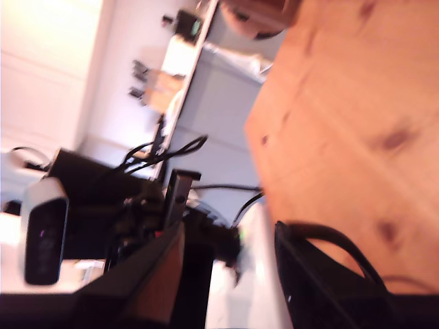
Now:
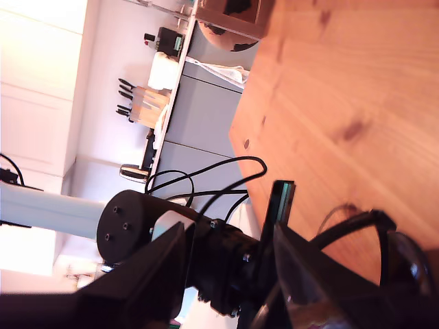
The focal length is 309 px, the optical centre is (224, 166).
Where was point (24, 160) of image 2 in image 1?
[31, 136]
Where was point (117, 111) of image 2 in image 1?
[130, 93]
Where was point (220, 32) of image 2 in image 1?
[244, 18]
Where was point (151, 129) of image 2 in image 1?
[163, 114]
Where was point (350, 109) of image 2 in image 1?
[393, 115]
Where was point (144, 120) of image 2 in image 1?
[156, 105]
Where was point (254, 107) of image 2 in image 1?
[275, 101]
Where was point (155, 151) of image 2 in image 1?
[164, 137]
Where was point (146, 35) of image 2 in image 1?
[164, 17]
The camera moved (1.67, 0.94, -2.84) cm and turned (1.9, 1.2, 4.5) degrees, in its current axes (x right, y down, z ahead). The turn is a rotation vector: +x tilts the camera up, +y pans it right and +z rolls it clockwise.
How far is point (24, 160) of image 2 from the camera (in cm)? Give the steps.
In image 1: (31, 136)
Lens distortion: small
Without the rotation = (31, 136) rotated by (-1.9, -1.2, -4.5) degrees = (21, 162)
Shift in x = 21 - 24 = -3 px, too small to triangulate
Depth ≈ 233.1 cm
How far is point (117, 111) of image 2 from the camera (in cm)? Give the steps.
In image 1: (130, 93)
Lens distortion: small
Without the rotation = (130, 93) rotated by (-1.9, -1.2, -4.5) degrees = (119, 111)
Shift in x = 119 - 117 = 2 px, too small to triangulate
Depth ≈ 240.0 cm
